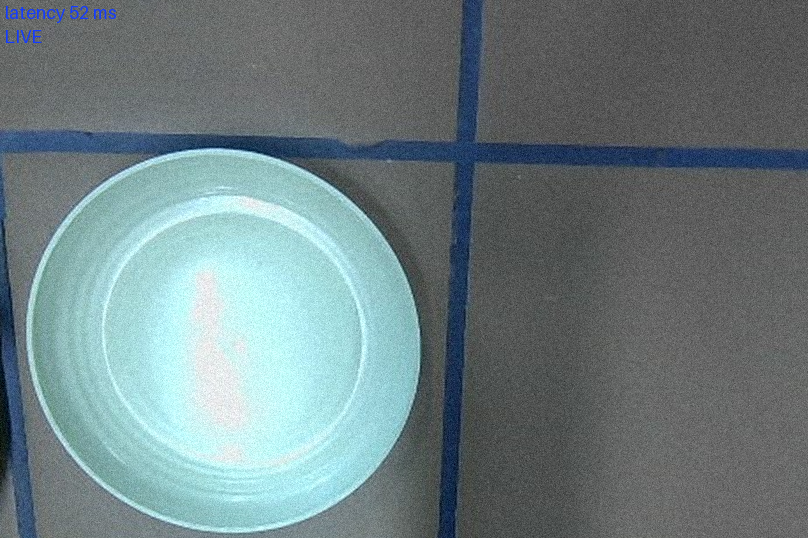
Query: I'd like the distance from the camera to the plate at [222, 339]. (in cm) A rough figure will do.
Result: 43
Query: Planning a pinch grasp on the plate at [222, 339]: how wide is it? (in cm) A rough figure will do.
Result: 20
